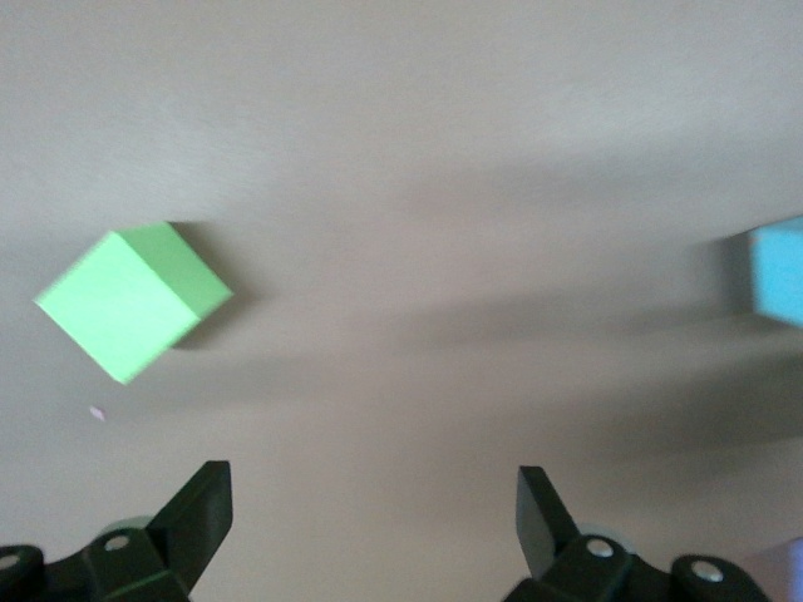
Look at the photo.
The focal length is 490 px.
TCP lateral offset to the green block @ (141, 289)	Left: 13 centimeters.
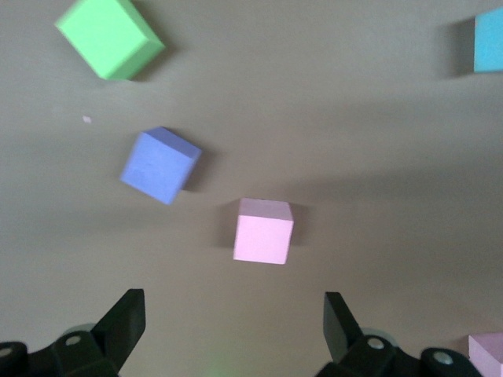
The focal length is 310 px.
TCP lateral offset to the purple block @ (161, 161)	Left: 9 centimeters.
